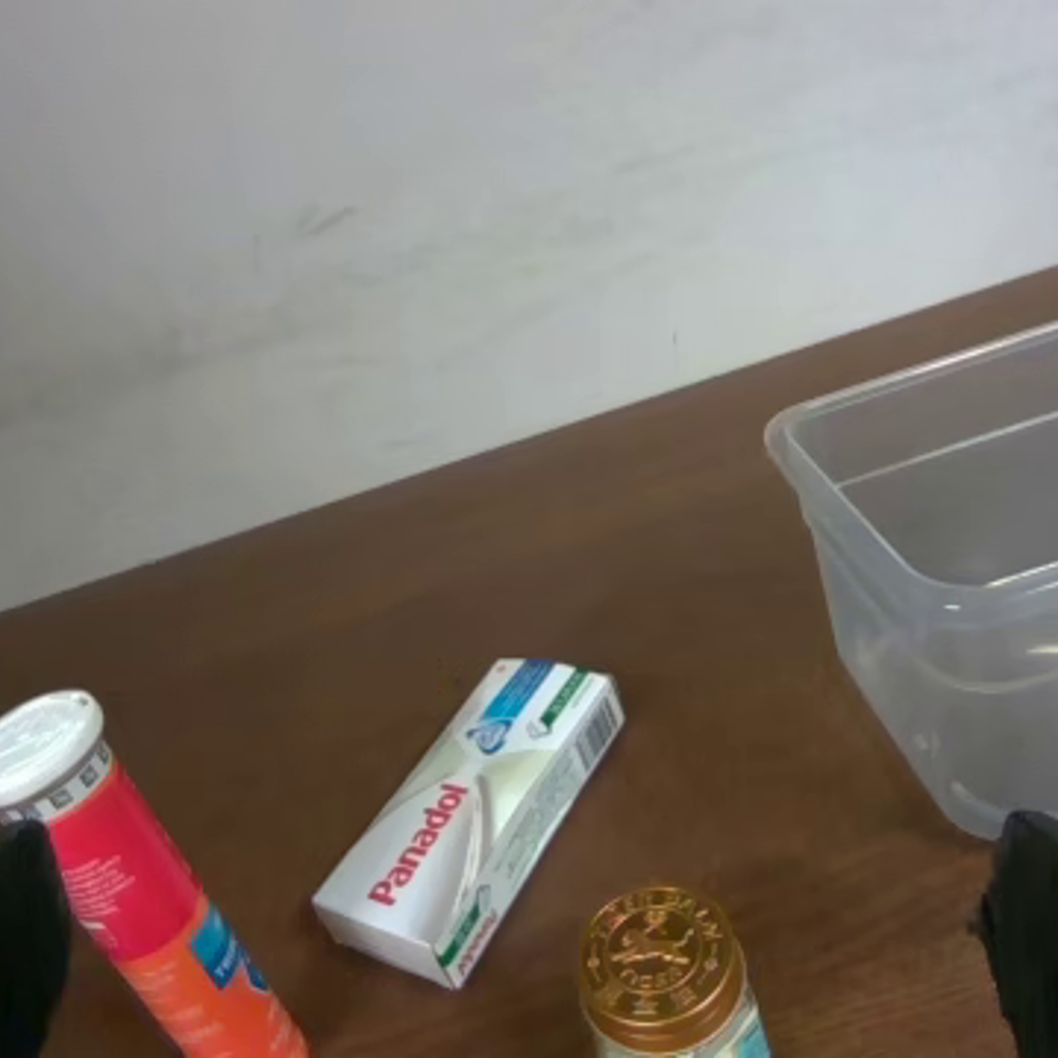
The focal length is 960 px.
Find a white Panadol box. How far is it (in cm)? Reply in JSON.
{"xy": [418, 894], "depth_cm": 28.7}
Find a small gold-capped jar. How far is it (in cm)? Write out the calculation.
Position in the image: (665, 994)
Edge pixels: (580, 972), (745, 972)
Apparent size = 745 - 580 = 165 px
True size: about 3.7 cm
Distance = focal length * true size / apparent size = 960 * 3.7 / 165 = 21.5 cm
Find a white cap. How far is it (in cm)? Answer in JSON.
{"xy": [24, 750], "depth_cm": 20.2}
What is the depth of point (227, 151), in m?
0.526
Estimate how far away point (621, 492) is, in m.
0.527
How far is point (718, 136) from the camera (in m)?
0.560
